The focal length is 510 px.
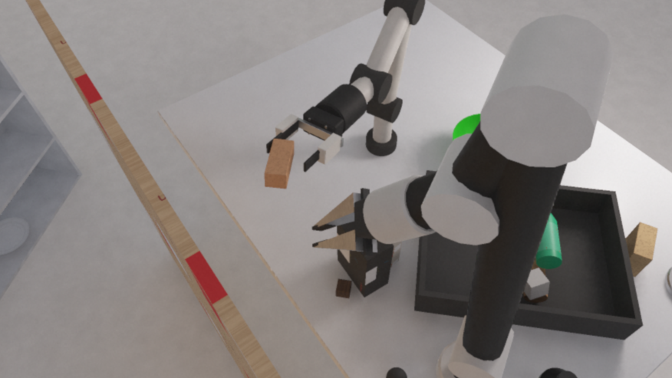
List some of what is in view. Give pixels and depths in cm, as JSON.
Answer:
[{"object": "cube", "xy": [536, 284], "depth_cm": 94.6}, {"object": "ball", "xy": [396, 376], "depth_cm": 90.2}, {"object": "box", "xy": [641, 246], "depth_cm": 100.8}]

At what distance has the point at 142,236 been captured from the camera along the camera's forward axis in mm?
1894

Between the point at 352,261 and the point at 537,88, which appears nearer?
the point at 537,88

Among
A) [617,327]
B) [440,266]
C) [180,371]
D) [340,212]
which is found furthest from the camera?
[180,371]

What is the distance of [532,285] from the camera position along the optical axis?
947 millimetres

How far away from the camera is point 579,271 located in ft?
3.468

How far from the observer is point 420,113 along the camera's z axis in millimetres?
1332

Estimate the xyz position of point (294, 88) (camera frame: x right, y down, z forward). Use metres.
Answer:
(-0.112, -0.275, 1.395)

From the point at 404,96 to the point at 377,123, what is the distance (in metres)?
0.227

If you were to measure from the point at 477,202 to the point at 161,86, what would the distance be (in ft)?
7.070

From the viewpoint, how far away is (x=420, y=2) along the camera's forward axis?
983 millimetres

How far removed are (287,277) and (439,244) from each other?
333 mm

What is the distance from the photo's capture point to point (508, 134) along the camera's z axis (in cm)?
40.3

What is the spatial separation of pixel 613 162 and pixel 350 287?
715 mm

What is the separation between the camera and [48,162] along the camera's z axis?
2.031 m

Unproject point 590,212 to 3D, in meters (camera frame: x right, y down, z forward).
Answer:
(0.568, 0.051, 1.140)

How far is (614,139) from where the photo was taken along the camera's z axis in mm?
1270

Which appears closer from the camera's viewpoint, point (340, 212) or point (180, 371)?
point (340, 212)
